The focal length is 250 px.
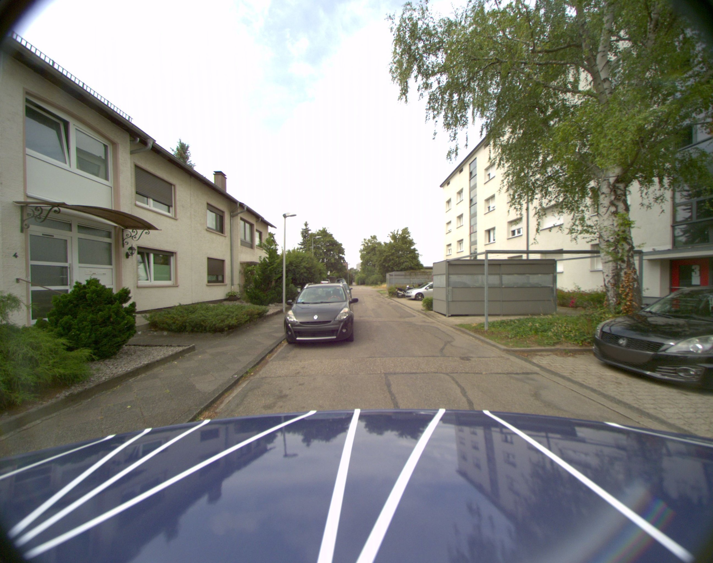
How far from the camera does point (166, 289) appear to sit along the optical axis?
32.0 feet

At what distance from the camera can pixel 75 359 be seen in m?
3.59

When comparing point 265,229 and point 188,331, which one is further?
point 265,229

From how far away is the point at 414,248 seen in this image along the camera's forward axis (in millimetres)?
29345

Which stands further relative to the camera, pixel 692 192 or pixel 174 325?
pixel 692 192

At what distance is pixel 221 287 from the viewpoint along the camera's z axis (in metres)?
13.9

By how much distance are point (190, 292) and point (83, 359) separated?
8.37m

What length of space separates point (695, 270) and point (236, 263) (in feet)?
66.9

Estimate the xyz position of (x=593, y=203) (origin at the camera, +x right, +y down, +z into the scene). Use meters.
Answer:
(6.16, -2.11, 6.55)

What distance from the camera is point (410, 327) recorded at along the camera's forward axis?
8.90 metres

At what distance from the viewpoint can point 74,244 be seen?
19.9 feet

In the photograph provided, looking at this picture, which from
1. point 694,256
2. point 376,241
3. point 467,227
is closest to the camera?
point 694,256

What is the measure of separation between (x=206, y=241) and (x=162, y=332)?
7646 mm

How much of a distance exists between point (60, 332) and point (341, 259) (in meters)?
44.1

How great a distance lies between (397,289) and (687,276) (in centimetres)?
1541

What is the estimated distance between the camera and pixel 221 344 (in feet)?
20.8

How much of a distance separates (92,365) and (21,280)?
342 cm

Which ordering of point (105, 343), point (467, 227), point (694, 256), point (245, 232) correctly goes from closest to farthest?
1. point (105, 343)
2. point (694, 256)
3. point (245, 232)
4. point (467, 227)

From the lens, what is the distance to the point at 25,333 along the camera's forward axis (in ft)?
11.2

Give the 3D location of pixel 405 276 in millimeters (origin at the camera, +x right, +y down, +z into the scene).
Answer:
(4962, -746, 25832)

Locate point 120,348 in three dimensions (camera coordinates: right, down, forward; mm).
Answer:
(-3889, 1045, 4096)

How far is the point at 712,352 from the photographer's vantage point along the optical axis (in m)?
3.33

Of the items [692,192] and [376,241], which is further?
[376,241]
